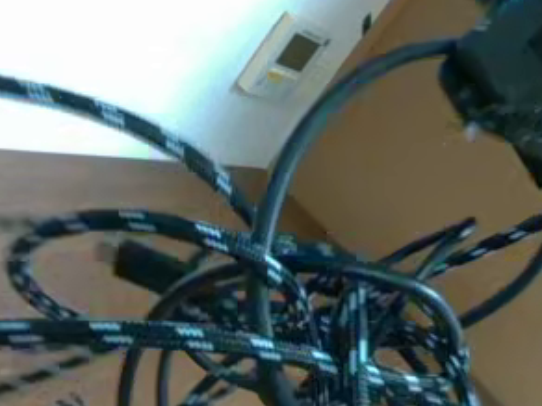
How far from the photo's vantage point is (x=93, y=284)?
1.876ft

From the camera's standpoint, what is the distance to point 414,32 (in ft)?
3.121

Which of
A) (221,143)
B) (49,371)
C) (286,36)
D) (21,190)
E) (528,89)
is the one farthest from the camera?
(221,143)

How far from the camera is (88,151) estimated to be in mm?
755

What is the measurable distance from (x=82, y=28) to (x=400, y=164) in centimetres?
52.4

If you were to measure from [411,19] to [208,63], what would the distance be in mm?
364

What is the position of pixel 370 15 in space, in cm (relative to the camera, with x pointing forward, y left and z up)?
(97.0, -16.1, 30.0)

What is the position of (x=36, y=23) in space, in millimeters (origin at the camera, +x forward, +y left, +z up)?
(588, 201, 157)

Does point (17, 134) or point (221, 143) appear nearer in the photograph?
point (17, 134)

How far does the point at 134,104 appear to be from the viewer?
2.454 ft

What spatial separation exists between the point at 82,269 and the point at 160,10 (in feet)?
0.926

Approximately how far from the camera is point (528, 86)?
4.82 inches

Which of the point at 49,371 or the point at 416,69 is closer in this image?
the point at 49,371

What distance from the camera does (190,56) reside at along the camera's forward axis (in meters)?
0.753

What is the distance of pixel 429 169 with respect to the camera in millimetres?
940

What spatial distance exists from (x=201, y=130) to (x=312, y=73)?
0.688 feet

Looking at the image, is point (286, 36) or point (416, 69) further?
point (416, 69)

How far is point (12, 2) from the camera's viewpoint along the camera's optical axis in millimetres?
558

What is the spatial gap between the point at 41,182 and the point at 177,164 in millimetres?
252

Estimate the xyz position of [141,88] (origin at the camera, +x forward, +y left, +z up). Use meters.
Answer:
(0.734, 0.141, 0.130)

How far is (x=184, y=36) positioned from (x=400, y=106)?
390 mm

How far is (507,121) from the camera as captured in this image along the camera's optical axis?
12.7cm

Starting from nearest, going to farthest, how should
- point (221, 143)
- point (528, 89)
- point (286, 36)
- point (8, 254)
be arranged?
point (528, 89)
point (8, 254)
point (286, 36)
point (221, 143)
